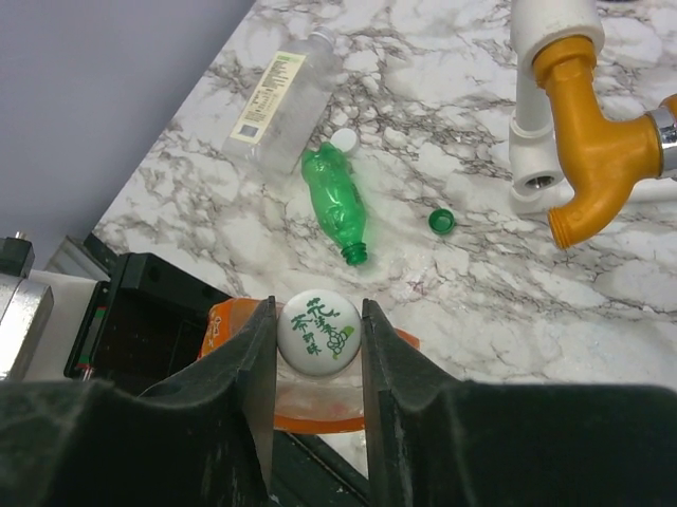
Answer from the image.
The distance between the lens and the white cap seen at (321, 330) is 13.7 centimeters.
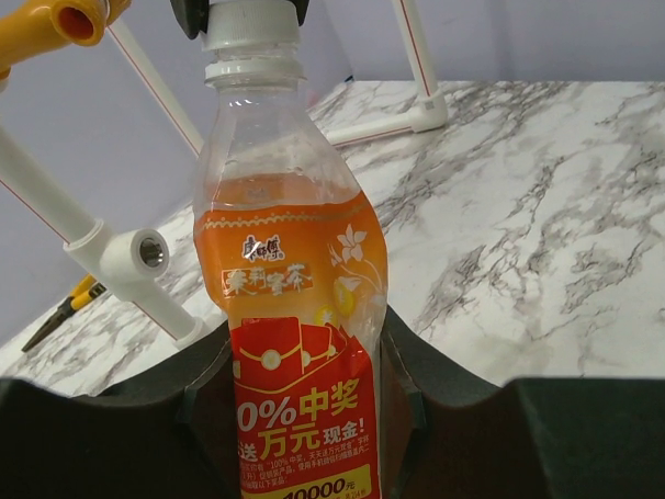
The distance between the lens and the spot at pixel (398, 290) is 39.7 centimeters.
